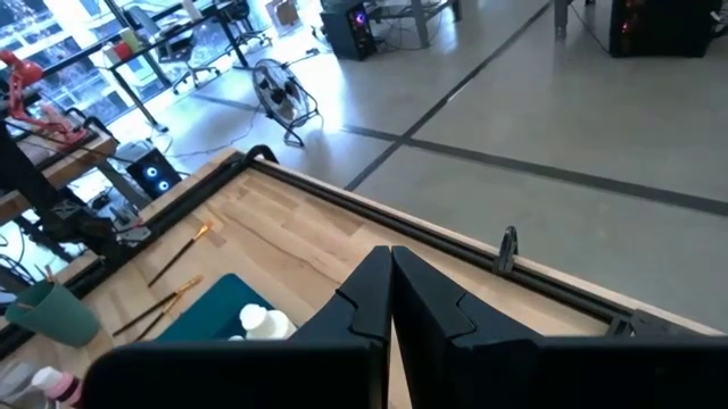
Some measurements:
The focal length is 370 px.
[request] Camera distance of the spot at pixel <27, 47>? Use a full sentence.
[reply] From where the picture was taken, the spot at pixel <27, 47> is about 3.389 m away.
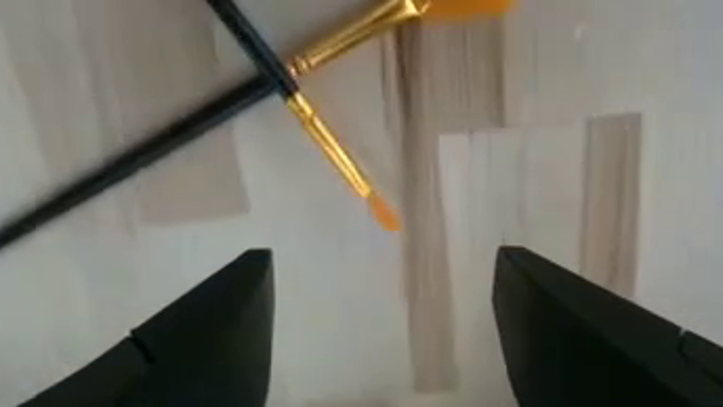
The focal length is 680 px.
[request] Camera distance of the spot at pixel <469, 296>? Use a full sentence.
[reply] From where the picture was taken, the spot at pixel <469, 296> is about 0.164 m away.
